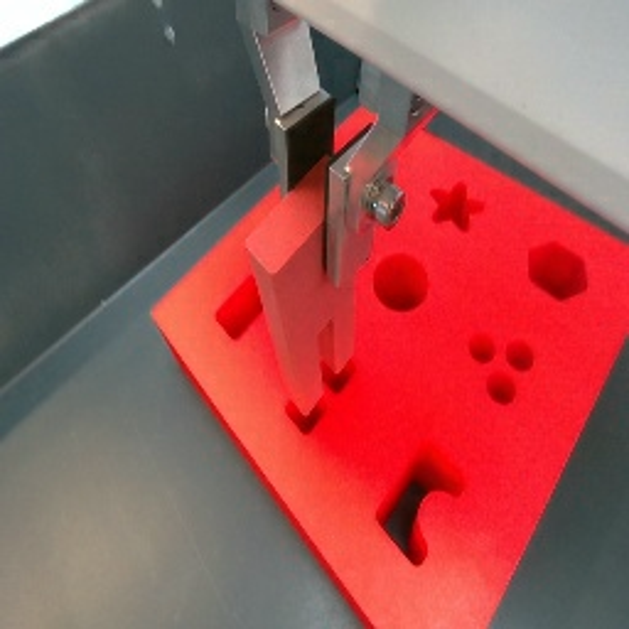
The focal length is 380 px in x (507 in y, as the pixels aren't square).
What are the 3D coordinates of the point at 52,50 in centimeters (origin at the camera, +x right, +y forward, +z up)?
(-17.9, 26.8, 14.0)

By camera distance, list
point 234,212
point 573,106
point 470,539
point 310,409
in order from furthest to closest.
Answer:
point 234,212 > point 310,409 > point 470,539 > point 573,106

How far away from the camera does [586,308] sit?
22.2cm

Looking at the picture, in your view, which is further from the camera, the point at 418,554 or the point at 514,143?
the point at 418,554

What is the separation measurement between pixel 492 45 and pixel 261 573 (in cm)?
22.7

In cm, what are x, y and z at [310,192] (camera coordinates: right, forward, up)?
(0.1, 14.5, 3.4)

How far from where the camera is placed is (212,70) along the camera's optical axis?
1.100 feet

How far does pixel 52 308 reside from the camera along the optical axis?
31.2 cm

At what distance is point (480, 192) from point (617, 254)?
0.285 feet

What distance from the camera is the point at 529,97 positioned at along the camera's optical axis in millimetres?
63

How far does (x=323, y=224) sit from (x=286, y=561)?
0.161 meters

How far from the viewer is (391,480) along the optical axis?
0.192m

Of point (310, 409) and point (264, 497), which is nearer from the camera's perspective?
point (310, 409)

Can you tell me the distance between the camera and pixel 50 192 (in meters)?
0.289

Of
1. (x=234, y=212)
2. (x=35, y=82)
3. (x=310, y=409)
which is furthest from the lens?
(x=234, y=212)

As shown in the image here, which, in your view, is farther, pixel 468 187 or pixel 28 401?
pixel 28 401

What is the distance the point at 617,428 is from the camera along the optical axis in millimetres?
238

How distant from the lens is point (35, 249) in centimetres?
29.3

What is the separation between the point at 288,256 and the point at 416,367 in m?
0.113

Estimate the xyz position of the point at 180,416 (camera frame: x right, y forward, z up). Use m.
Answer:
(-0.092, 0.278, -0.056)

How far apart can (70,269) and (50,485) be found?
0.127 meters

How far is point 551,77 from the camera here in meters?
0.060

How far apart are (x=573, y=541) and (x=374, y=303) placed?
150 mm
